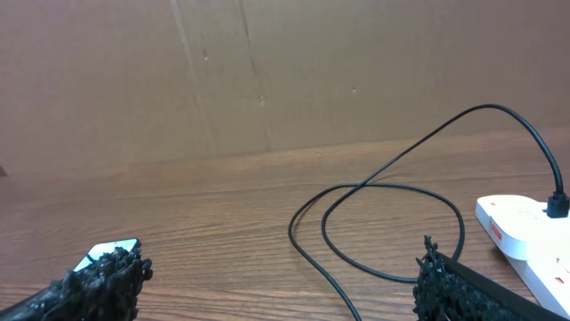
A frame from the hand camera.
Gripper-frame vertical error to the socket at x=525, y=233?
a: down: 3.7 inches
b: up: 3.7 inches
a
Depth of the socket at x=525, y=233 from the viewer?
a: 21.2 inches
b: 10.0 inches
b
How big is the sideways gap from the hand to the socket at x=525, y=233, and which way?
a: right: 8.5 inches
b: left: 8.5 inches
a
